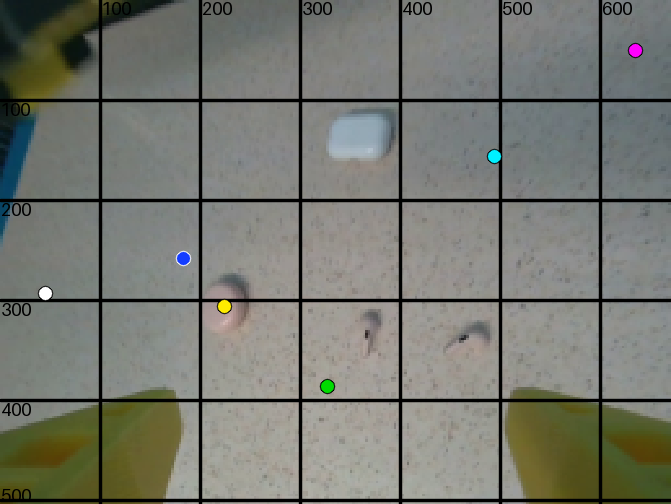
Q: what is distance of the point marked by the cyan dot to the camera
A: 33.2 centimetres
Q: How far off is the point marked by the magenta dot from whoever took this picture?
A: 30.7 centimetres
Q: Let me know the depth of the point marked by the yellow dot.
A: 38.1 centimetres
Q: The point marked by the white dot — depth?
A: 53.2 centimetres
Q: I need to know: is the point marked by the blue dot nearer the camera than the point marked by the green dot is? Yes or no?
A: No
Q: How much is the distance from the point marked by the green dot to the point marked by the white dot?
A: 42.3 centimetres
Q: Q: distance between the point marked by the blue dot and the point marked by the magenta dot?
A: 44.5 centimetres
